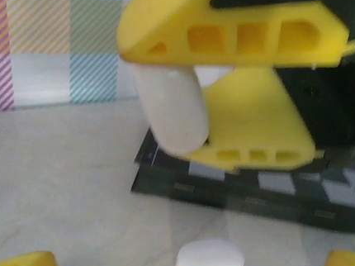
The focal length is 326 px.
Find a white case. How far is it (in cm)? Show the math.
Pixel: (169, 109)
Opposite edges: (144, 113), (202, 95)
Size in the image = √((202 − 144)² + (113 − 95)²) = 61 px
Actual size ≈ 2.0 cm
Distance from the camera = focal length × actual size ÷ size in the image = 326 × 2.0 ÷ 61 = 10.7 cm
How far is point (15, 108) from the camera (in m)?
0.51
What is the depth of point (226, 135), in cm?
13.5
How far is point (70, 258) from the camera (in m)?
0.27
